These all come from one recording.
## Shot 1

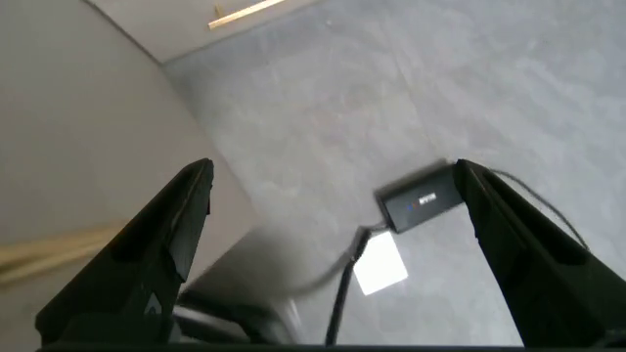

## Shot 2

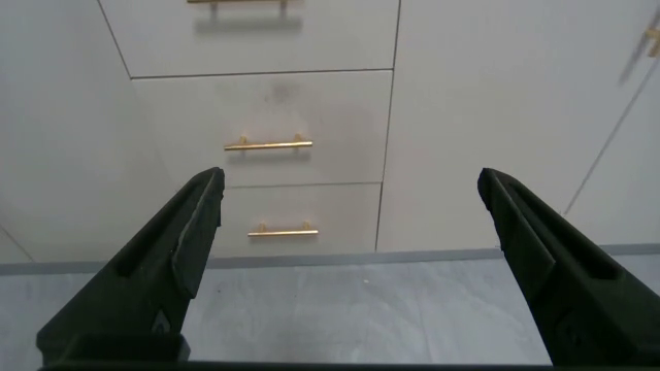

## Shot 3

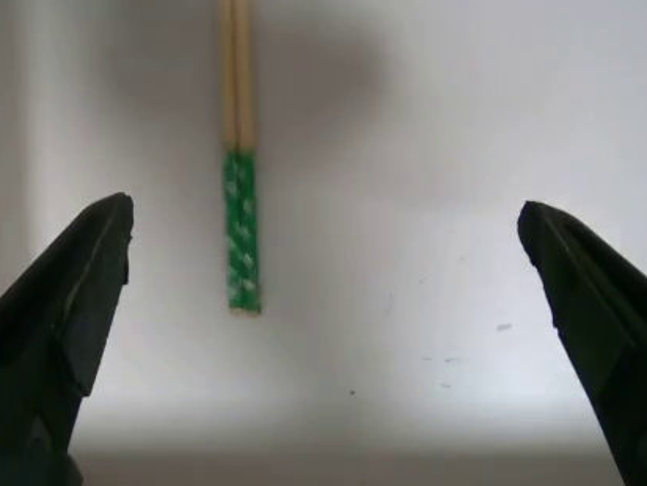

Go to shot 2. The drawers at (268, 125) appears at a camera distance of 55.5 cm.
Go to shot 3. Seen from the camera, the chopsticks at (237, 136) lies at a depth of 22.1 cm.
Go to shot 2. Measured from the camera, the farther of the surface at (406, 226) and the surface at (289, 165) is the surface at (406, 226).
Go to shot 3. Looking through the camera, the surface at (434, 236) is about 24.4 cm away.
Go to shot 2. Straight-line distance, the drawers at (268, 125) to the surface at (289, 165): 8.6 cm.
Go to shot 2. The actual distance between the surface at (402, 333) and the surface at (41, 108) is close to 79.5 cm.
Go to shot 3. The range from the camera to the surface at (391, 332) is 25.6 cm.
